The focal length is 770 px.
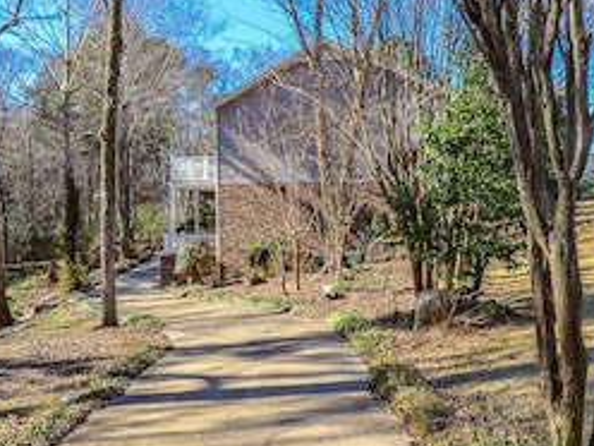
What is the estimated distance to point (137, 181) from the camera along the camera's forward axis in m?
43.5

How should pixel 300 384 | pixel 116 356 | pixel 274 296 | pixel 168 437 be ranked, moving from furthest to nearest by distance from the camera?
pixel 274 296 → pixel 116 356 → pixel 300 384 → pixel 168 437

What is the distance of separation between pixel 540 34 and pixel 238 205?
62.9ft

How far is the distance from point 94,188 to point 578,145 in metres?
33.8

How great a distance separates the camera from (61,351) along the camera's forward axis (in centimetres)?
967

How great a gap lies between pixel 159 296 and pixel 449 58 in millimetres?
9917

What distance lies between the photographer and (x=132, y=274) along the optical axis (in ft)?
86.3

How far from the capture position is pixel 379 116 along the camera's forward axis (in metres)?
12.1

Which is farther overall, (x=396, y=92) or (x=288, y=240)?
(x=288, y=240)

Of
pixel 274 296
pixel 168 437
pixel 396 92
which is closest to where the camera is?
pixel 168 437

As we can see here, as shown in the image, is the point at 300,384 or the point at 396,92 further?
the point at 396,92

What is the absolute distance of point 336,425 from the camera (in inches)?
231

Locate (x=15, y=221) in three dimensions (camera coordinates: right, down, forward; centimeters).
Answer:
(-1379, -3, 3652)

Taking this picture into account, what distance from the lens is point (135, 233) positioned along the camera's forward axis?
3788 centimetres

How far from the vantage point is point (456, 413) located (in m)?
5.86

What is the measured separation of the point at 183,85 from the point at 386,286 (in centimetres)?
2126

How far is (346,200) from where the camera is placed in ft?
46.4

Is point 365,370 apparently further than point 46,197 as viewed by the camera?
No

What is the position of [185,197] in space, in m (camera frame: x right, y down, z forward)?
(-5.02, -1.08, 33.83)

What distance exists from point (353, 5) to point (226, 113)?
10993mm

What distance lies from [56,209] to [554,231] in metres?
36.4

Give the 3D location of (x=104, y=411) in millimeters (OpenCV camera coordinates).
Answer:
(-1703, 1656, 6557)

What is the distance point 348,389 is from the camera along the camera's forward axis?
23.1 ft
